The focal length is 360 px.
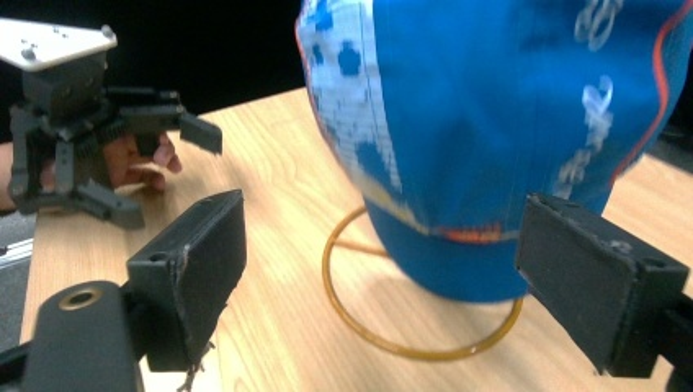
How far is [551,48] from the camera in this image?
108mm

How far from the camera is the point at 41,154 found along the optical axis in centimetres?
25.0

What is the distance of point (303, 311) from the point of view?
0.261m

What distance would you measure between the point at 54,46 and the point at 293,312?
0.243 m

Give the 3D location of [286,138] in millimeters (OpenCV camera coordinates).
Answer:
(-73, -72, 442)

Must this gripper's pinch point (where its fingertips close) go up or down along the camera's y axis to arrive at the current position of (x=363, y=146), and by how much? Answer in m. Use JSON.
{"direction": "up", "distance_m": 0.026}

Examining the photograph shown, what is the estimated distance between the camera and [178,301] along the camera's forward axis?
2.57 inches

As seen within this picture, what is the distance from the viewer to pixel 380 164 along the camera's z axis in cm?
14.4

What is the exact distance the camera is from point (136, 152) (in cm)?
32.9

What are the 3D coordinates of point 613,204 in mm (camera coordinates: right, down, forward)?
(257, 9, 338)

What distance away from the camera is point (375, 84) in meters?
0.124

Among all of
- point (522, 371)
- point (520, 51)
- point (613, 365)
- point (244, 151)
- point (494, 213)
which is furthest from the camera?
point (244, 151)

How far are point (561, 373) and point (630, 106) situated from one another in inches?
7.24

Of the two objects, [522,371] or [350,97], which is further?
[522,371]

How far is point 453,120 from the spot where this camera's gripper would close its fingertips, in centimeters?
4.2

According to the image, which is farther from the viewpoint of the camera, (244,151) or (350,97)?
(244,151)

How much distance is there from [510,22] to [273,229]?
261 mm

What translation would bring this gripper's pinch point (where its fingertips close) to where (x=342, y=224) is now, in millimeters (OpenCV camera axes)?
(-12, 20, 210)

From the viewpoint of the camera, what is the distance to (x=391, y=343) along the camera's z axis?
9.38 inches

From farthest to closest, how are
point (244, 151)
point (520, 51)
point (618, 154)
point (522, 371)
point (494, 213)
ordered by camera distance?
point (244, 151), point (522, 371), point (494, 213), point (618, 154), point (520, 51)

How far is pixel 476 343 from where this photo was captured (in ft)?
0.787

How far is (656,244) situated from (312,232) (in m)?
0.295

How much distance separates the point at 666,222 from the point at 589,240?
34.6 centimetres

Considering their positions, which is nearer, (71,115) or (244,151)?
(71,115)

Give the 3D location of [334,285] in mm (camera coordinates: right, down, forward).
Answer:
(-9, 70, 277)

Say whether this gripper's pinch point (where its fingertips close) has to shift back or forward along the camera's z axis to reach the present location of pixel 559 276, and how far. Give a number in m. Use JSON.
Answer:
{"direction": "back", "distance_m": 0.032}

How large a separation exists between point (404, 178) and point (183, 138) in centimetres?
24.2
